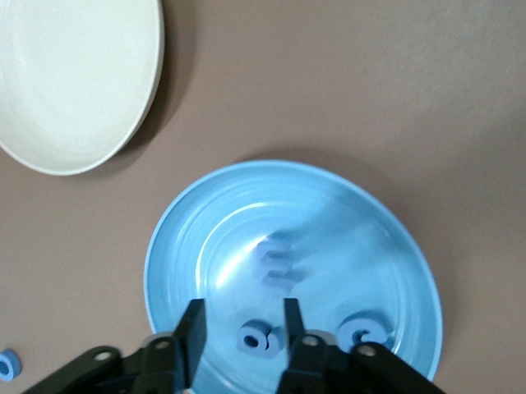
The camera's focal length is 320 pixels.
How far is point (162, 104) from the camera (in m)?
0.236
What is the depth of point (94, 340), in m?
0.302
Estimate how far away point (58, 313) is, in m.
0.311
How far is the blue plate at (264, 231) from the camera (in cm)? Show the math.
True span ≈ 18.9 cm
Edges: (145, 287), (425, 262)
Span in pixels = √((425 − 145)² + (287 − 262)²) = 281 px
Depth = focal length × true span / span in pixels = 320 × 18.9 / 281 = 21.5 cm
